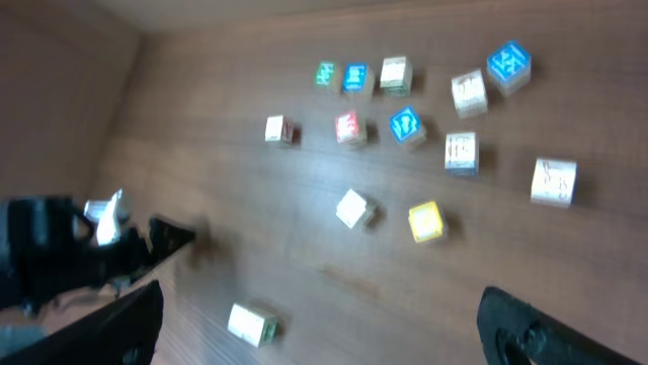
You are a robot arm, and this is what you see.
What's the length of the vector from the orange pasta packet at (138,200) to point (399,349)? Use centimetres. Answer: No orange pasta packet in this image
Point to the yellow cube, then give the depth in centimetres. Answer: (425,222), 34.2 cm
